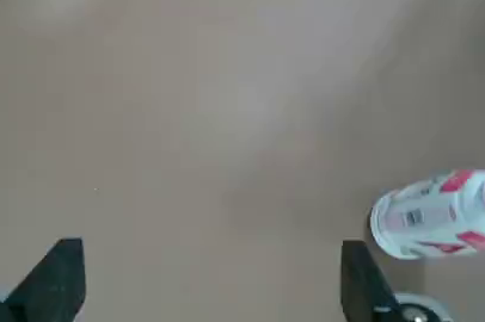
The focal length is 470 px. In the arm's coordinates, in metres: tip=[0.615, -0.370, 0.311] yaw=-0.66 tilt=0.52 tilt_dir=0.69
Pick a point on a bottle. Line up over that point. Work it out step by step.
Bottle: pixel (459, 212)
Where the gripper would land: (197, 272)
Gap right in the picture ≈ 0.184 m
Gap up in the picture ≈ 0.037 m
Picture right, in the arm's axes = (cos(yaw), sin(yaw)) = (cos(-0.66), sin(-0.66)) = (0.790, -0.613)
Picture up, in the arm's axes = (-sin(yaw), cos(yaw)) = (0.613, 0.790)
Move = gap right * picture right + gap up * picture up = 0.184 * (0.790, -0.613) + 0.037 * (0.613, 0.790) = (0.168, -0.084) m
Target = tip + move = (0.615, -0.370) + (0.168, -0.084) = (0.783, -0.454) m
Distance to move = sqrt(0.168^2 + (-0.084)^2) = 0.188 m
Lined up before the move (within 0.02 m)? 0.188 >= 0.02, so no
